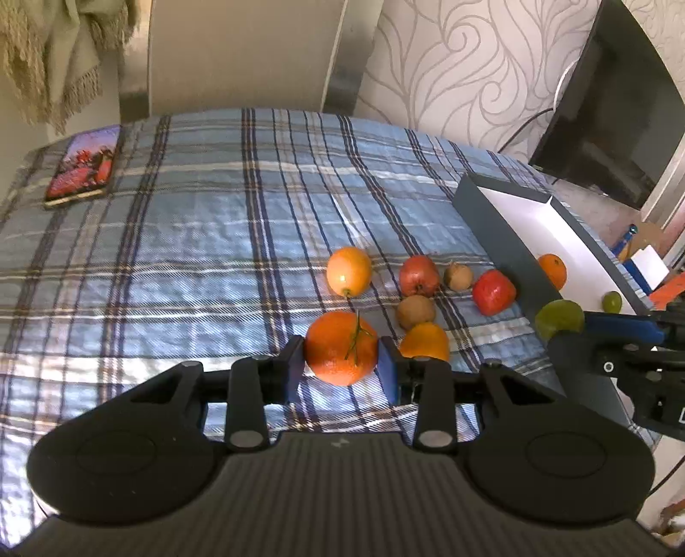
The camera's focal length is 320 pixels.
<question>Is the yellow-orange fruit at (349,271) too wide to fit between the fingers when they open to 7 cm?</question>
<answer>no</answer>
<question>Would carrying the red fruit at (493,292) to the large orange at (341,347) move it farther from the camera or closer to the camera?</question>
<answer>closer</answer>
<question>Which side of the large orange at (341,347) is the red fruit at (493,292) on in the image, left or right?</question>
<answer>right</answer>
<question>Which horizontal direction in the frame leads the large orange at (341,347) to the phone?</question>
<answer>left</answer>
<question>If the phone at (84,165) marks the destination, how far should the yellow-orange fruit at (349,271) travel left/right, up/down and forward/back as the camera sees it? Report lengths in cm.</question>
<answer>28.0 cm left; 11.2 cm up; 4.1 cm forward</answer>
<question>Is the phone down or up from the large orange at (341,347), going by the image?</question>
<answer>up</answer>
